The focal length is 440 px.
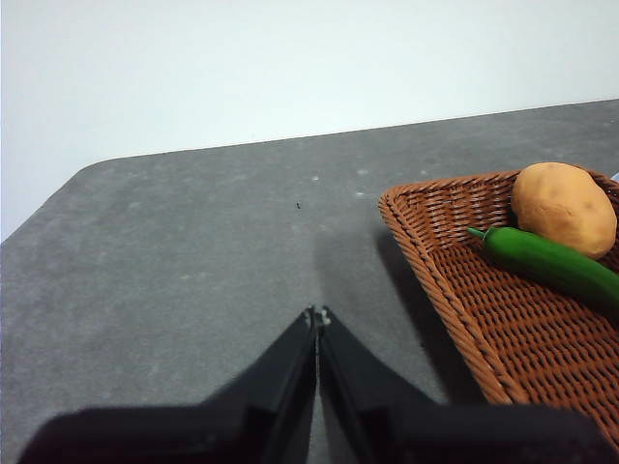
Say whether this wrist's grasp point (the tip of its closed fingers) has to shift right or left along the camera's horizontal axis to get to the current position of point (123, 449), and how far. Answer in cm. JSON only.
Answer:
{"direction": "left", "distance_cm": 2.4}

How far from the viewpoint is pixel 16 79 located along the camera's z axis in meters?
0.68

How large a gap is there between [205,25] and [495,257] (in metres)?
0.56

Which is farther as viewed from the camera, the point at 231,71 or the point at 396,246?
the point at 231,71

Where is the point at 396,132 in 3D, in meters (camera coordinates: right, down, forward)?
(0.135, -0.171, 0.750)

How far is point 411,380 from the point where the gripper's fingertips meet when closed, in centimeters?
18.2

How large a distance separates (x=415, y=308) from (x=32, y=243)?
43.3cm

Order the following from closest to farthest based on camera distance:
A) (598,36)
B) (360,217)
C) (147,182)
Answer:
(360,217) < (147,182) < (598,36)

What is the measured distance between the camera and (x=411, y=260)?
29.2cm

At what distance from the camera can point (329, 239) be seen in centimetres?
45.3

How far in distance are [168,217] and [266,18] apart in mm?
362

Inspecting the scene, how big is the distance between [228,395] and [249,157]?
0.65 meters

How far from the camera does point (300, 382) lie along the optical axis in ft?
0.31

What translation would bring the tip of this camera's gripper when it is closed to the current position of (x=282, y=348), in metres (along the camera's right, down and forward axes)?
(-0.009, -0.003, -0.021)

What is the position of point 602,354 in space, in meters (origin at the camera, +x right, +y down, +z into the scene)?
(0.175, 0.075, 0.271)

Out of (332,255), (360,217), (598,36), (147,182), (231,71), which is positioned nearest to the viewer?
(332,255)

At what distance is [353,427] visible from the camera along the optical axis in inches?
3.04

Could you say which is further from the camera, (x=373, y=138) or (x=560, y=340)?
(x=373, y=138)

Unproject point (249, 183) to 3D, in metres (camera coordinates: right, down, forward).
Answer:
(-0.094, -0.069, 0.610)

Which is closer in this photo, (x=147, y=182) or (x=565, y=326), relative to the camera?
(x=565, y=326)

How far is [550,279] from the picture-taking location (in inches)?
12.65

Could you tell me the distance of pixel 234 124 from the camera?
0.76 meters

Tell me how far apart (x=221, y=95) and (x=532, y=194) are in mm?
539

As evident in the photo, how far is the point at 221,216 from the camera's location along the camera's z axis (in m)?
0.52

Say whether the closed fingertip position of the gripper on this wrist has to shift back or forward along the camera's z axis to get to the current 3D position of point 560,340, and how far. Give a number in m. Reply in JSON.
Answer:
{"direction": "forward", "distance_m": 0.161}

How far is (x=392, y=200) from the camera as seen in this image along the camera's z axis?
0.37 meters

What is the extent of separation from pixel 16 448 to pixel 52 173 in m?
0.61
